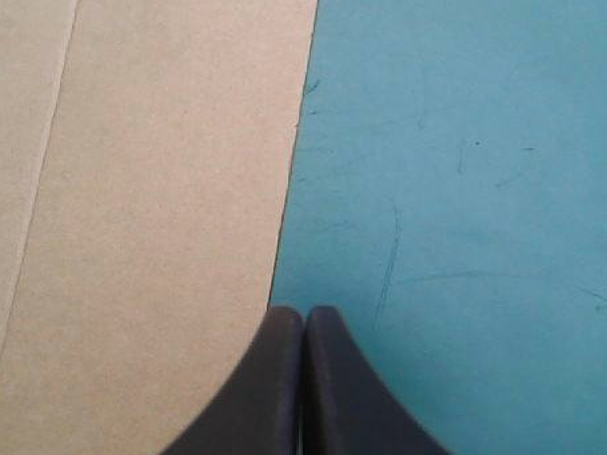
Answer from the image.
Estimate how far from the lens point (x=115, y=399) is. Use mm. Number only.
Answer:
243
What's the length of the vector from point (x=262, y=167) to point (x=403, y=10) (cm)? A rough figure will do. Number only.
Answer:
9
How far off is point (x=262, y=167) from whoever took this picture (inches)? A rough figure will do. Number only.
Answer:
10
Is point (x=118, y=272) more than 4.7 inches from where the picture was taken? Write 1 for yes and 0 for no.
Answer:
1
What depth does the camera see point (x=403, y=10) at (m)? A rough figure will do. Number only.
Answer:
0.26
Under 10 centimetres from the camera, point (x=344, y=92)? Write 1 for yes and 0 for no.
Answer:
0
